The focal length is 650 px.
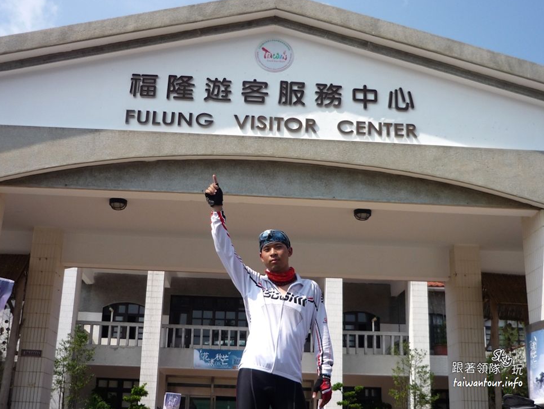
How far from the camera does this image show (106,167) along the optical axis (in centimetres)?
723

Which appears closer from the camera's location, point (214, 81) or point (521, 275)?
point (214, 81)

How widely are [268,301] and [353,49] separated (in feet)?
15.5

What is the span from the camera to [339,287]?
18.4 meters

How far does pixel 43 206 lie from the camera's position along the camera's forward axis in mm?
8812

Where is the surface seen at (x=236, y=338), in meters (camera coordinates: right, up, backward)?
(-1.12, -4.19, -20.26)

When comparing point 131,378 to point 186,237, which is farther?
point 131,378

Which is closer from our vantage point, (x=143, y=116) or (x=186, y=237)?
(x=143, y=116)

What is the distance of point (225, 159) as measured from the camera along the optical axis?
7.23 meters

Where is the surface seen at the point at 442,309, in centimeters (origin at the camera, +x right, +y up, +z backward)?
(587, -362, -2239)

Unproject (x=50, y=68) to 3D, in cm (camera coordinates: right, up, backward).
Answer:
(-252, 155, -736)

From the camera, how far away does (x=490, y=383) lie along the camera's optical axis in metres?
10.3

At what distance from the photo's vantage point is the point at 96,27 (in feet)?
23.8

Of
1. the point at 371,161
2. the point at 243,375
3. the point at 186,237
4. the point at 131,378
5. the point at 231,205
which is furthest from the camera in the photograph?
the point at 131,378

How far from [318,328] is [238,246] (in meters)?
6.42

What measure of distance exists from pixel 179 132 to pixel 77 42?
1.53m

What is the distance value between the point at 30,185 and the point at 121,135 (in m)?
1.15

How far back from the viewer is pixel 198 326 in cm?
1943

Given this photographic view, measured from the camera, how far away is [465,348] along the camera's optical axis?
32.3 feet

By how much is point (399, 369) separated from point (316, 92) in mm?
12651

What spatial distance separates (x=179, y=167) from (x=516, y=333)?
1401 centimetres

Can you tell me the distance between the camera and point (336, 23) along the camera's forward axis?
24.2 feet

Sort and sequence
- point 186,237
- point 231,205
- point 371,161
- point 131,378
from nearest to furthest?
point 371,161, point 231,205, point 186,237, point 131,378
